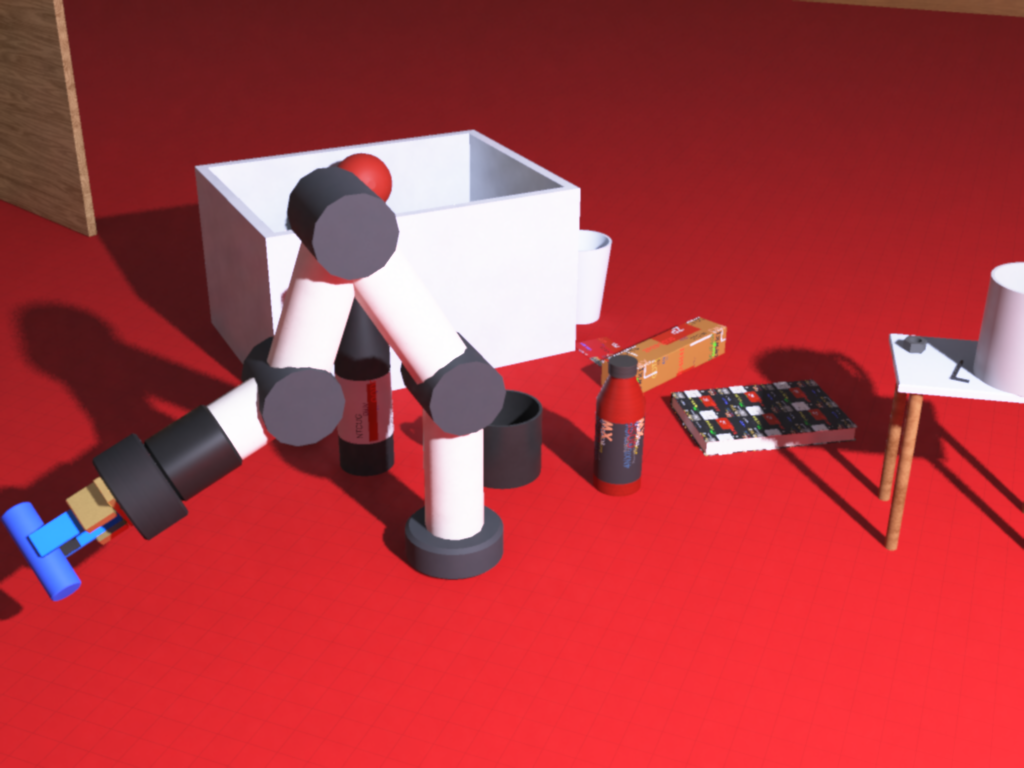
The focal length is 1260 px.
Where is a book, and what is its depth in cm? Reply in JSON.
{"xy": [761, 417], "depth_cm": 145.0}
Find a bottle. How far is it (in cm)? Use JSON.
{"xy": [619, 430], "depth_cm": 129.2}
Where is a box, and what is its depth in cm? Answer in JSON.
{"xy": [674, 352], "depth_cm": 156.2}
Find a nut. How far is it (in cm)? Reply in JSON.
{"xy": [914, 344], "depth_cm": 121.3}
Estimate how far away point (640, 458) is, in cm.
132.1
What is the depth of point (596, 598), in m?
1.17
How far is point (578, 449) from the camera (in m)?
1.42
